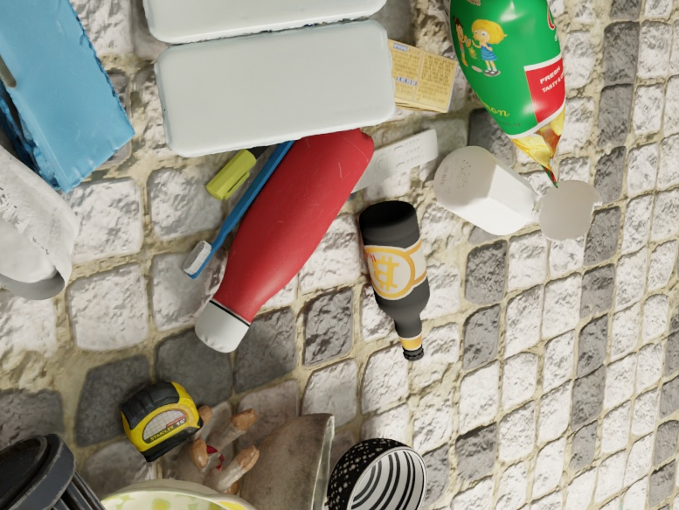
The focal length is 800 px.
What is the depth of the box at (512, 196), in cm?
86.2
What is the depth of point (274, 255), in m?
0.699
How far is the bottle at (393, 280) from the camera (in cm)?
85.4
